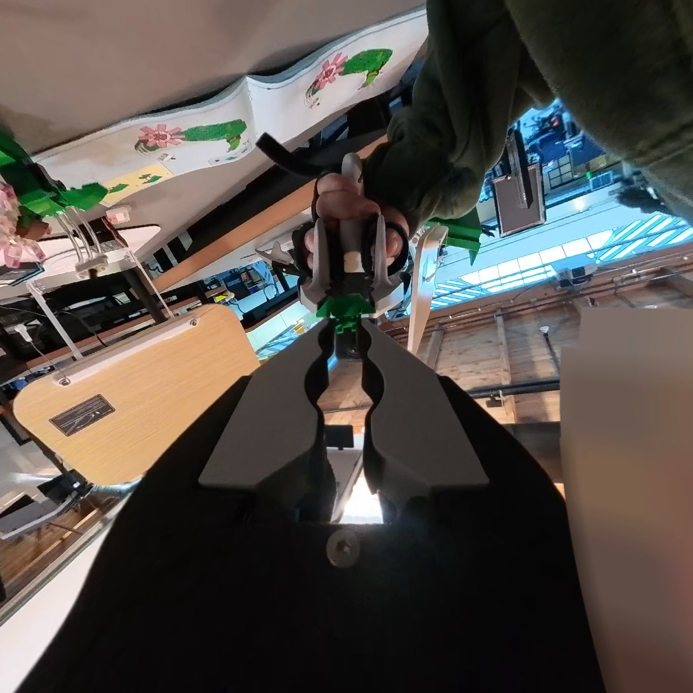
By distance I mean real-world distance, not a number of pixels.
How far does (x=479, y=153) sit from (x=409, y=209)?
6.4 centimetres

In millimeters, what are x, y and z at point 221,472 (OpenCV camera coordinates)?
(-29, 29, 67)

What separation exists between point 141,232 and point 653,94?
58.9 cm

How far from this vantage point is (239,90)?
243 mm

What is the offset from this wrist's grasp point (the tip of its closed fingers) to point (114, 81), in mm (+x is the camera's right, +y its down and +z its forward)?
(-154, -163, 40)

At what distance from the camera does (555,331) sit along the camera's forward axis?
15.493ft

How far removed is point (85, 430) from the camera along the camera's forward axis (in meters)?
0.470

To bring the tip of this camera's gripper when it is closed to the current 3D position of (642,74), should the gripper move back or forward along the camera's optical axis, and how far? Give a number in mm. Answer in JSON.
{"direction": "back", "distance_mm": 59}

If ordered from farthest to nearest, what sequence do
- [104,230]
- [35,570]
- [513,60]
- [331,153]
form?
[35,570], [331,153], [104,230], [513,60]

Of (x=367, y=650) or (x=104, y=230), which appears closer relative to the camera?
(x=367, y=650)

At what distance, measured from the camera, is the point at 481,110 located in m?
0.210

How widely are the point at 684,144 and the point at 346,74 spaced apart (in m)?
0.312

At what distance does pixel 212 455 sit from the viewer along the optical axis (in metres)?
0.070

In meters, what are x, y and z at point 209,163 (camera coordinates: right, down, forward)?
(-0.163, -0.218, 0.347)

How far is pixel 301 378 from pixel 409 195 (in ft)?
0.691

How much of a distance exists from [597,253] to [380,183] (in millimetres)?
6493

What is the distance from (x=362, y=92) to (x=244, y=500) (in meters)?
0.442

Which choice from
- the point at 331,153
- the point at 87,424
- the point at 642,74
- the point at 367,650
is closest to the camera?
the point at 367,650

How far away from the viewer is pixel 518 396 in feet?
12.609

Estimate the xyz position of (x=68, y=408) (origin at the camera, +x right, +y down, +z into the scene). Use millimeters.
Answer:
(-428, 96, 448)

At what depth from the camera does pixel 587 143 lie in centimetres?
439.9

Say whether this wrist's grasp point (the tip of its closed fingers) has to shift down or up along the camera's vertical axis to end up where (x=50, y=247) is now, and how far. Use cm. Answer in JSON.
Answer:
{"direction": "up", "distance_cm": 11.5}

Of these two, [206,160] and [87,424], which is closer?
[206,160]

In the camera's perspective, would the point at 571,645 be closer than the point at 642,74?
Yes

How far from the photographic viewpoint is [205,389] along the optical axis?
571 millimetres

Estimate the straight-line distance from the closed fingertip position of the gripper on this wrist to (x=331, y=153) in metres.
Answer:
0.397

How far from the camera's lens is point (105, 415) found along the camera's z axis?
1.579 feet
